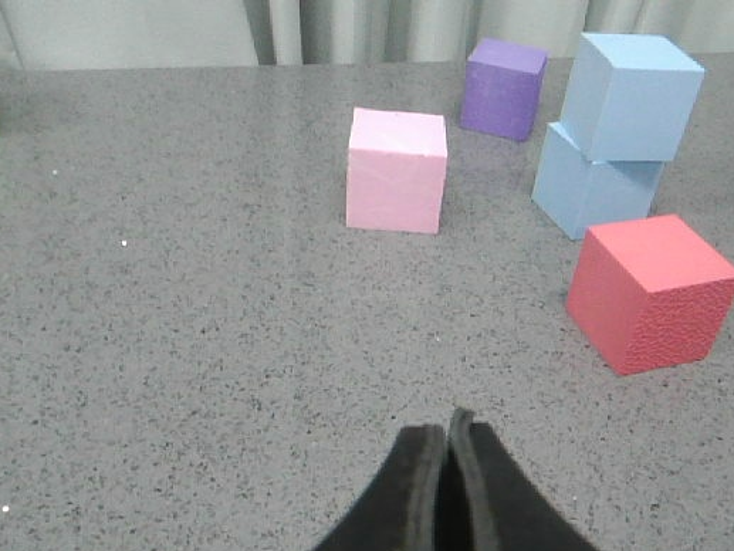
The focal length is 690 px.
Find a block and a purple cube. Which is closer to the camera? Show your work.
Block: pixel (652, 291), depth ~ 34.7 cm
Purple cube: pixel (504, 71), depth ~ 56.6 cm
Comparison: 34.7 < 56.6
Closer: block
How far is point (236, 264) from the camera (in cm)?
42.4
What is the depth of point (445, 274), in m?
0.439
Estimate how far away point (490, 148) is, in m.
0.581
